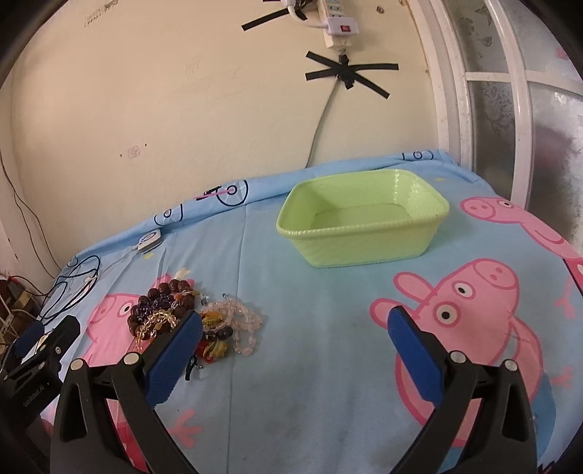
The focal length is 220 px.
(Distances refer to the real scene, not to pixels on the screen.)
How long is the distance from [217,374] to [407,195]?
30.6 cm

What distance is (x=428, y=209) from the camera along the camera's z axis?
0.727ft

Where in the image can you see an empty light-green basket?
(360, 222)

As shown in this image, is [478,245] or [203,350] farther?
[478,245]

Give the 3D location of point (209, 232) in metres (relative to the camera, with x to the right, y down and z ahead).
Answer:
(-0.151, -0.029, 0.382)

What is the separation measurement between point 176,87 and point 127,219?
0.346m

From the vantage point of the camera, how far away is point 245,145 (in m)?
0.431

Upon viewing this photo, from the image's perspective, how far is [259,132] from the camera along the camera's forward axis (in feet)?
1.384

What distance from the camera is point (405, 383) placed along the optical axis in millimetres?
113

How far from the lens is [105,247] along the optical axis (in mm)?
452

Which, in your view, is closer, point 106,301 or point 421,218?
point 421,218

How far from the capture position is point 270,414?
4.62 inches

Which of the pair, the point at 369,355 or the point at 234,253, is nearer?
the point at 369,355

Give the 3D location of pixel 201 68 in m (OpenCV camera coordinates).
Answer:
(-0.192, -0.377, 0.324)

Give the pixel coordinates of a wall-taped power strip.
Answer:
(337,42)

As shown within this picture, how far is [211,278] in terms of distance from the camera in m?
0.263

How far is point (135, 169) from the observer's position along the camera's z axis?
0.408m

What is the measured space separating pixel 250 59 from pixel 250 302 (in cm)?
46.1

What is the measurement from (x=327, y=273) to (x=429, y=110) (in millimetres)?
534
